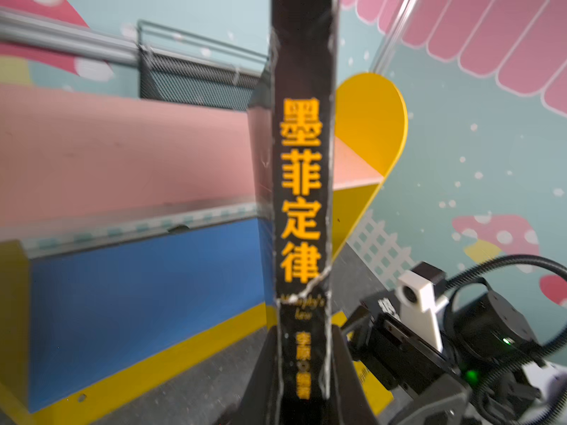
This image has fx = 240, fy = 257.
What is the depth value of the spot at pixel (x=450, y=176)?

63.8 cm

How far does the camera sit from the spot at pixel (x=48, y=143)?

22.2 cm

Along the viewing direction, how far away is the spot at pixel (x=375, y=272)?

88.8 cm

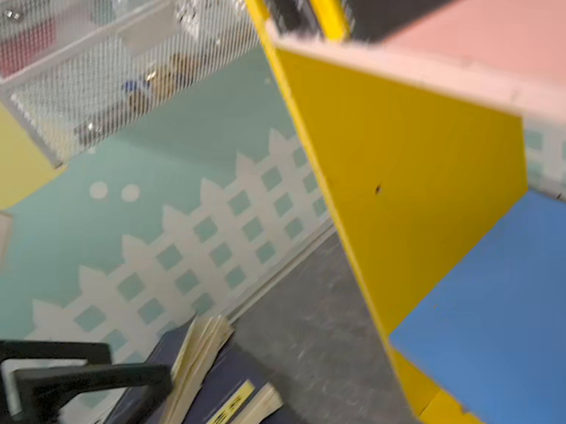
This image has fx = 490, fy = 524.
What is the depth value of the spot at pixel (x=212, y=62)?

49.0 cm

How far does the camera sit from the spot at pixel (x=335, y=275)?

67.8 cm

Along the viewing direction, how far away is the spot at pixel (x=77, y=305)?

66.6 cm

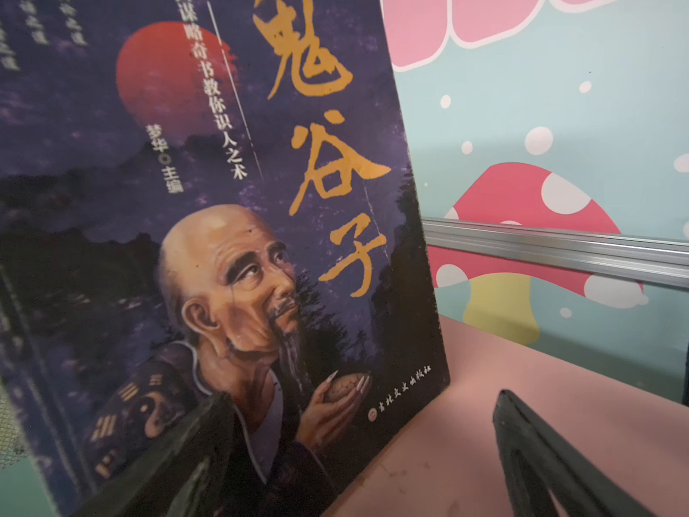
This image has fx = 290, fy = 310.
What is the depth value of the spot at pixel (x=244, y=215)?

10.6 cm

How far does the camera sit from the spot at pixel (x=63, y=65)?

8.5 cm

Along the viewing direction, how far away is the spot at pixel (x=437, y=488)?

12.0 cm

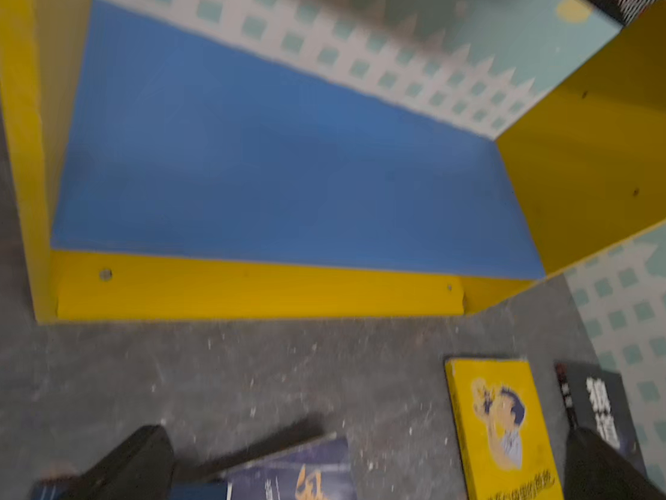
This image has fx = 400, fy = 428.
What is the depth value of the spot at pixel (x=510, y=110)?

79.8 cm

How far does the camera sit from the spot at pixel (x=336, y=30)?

58.9 cm

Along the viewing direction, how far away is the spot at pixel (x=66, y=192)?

25.6 cm

